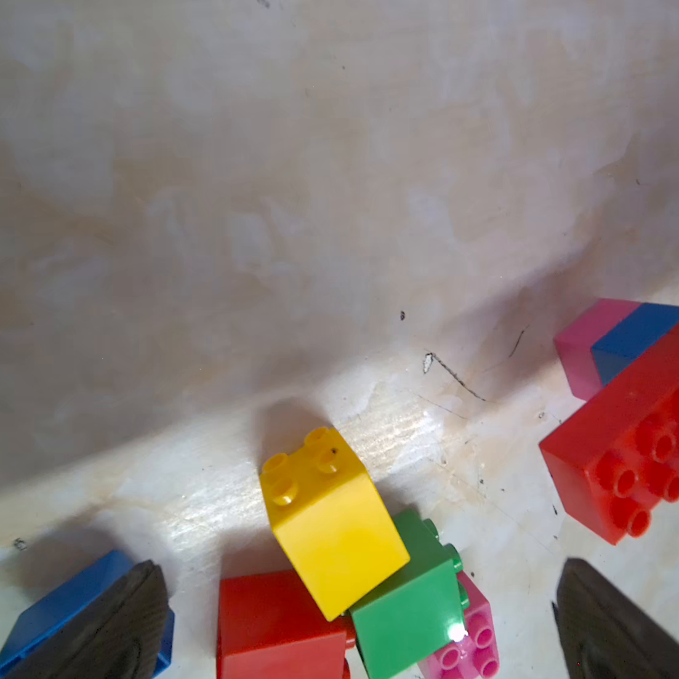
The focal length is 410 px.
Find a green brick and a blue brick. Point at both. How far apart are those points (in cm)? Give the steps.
Green brick: at (409, 617), depth ≈ 14.0 cm
Blue brick: at (647, 324), depth ≈ 16.0 cm
Gap in the image plane ≈ 13.3 cm
Depth gap = 16.0 − 14.0 = 2.0 cm
Straight-line distance = √(gap in the image plane² + depth gap²) = √(13.3² + 2.0²) = 13.4 cm
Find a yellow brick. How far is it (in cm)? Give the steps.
Position in the image: (335, 532)
Edge pixels: (283, 548), (377, 492)
Size in pixels = √((377 − 283)² + (548 − 492)²) = 109 px
True size ≈ 3.1 cm
Depth = focal length × true size / size in pixels = 410 × 3.1 / 109 = 11.7 cm
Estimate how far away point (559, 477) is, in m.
0.13
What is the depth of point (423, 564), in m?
0.14
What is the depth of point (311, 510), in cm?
12.0
